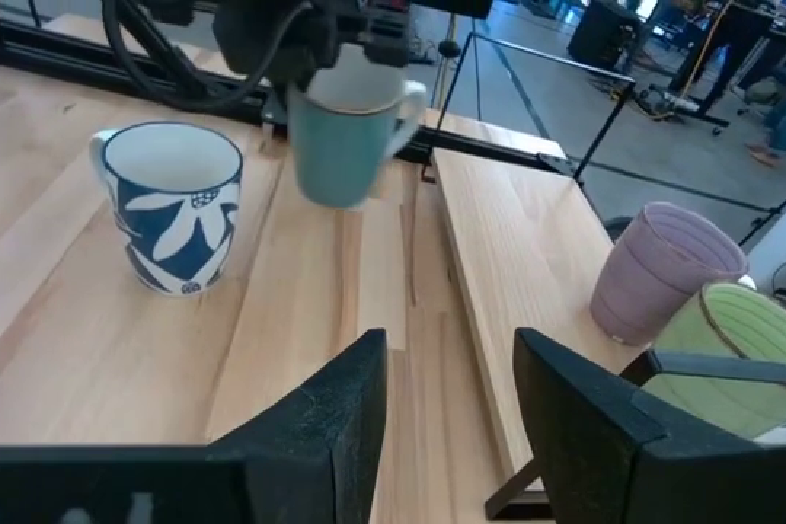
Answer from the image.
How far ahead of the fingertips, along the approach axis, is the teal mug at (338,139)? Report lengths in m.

Counting only the direction the gripper points, the teal mug at (338,139) is ahead of the jaw tips by 0.280 m.

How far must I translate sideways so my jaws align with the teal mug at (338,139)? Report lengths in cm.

The lateral shift required before the jaws line up with the teal mug at (338,139) is 6.8 cm to the left.

